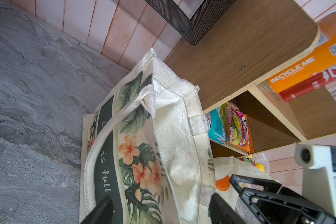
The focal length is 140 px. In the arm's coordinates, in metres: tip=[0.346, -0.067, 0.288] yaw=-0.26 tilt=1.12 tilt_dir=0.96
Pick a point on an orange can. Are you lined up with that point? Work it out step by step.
Orange can: at (316, 60)
Going straight down, the gripper lands at: (85, 209)
Offset right in the picture ≈ 0.189 m
Offset up in the picture ≈ 0.163 m
Picture right, in the arm's axes = (cos(yaw), sin(yaw)) = (cos(-0.26), sin(-0.26)) = (0.966, -0.257)
Picture up, in the arm's axes = (-sin(yaw), cos(yaw)) = (0.257, 0.966)
Move = offset right * picture right + offset up * picture up = 0.189 * (0.966, -0.257) + 0.163 * (0.257, 0.966) = (0.224, 0.109) m
Goal = tip + move = (0.346, -0.067) + (0.224, 0.109) = (0.570, 0.042) m
Length of the move = sqrt(0.224^2 + 0.109^2) = 0.249 m
Lined up (within 0.02 m)? 0.249 >= 0.02, so no
